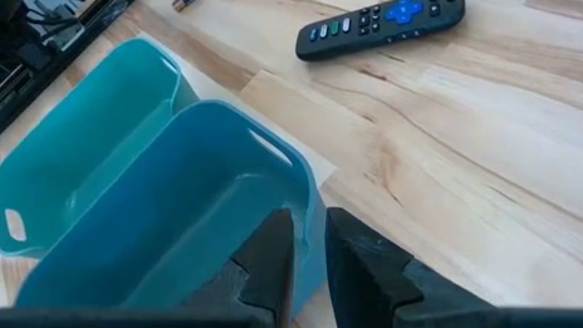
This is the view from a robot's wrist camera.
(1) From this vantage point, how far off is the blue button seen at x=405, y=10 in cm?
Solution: About 32.7 centimetres from the camera.
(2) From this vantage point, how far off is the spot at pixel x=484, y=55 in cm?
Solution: About 29.8 centimetres from the camera.
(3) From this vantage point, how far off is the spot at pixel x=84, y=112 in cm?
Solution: About 40.6 centimetres from the camera.
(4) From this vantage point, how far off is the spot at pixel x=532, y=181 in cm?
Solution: About 23.9 centimetres from the camera.
